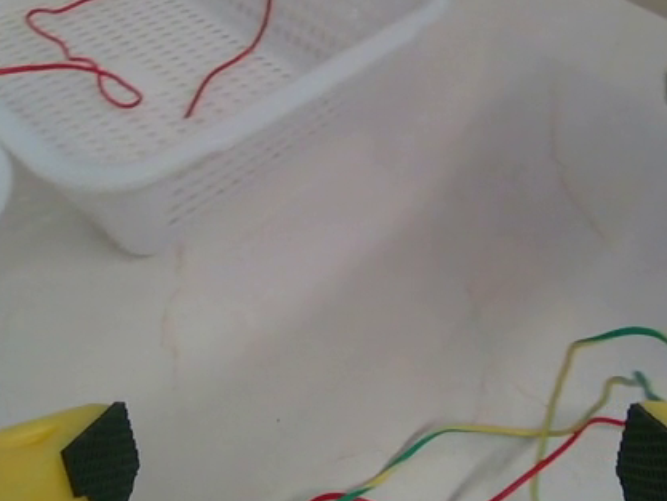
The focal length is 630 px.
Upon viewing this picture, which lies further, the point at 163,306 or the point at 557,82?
the point at 557,82

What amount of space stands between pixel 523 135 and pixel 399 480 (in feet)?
0.881

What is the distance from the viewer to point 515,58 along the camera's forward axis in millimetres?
510

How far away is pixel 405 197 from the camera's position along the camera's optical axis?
39.8 centimetres

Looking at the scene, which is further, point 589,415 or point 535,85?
point 535,85

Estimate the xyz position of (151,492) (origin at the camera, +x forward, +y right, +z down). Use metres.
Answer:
(0.279, -0.077, 0.102)

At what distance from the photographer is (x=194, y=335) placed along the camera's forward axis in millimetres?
327

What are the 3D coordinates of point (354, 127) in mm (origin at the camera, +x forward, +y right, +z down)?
(436, 15, -86)

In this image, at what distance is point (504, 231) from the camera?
388 mm

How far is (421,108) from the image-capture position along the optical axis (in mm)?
457

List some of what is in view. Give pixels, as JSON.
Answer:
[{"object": "cables", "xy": [504, 431]}]

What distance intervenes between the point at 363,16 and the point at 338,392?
0.810ft

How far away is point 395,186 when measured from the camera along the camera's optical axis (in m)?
0.404

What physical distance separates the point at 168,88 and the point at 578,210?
28.9 cm

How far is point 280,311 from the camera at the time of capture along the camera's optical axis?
339 mm

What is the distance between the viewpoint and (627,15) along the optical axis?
57.2cm

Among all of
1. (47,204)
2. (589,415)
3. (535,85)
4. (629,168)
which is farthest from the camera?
(535,85)

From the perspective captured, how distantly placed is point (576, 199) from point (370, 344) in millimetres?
183
